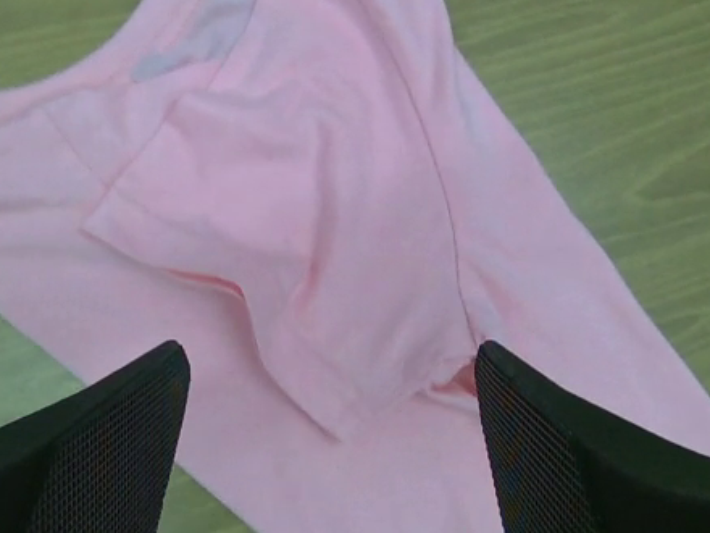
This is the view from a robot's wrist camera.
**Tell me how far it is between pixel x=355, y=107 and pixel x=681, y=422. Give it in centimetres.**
23.5 centimeters

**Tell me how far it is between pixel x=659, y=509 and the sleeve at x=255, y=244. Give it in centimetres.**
24.6 centimeters

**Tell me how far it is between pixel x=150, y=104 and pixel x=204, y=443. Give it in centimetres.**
15.5 centimeters

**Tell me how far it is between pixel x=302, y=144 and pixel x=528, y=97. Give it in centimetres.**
11.9 centimeters

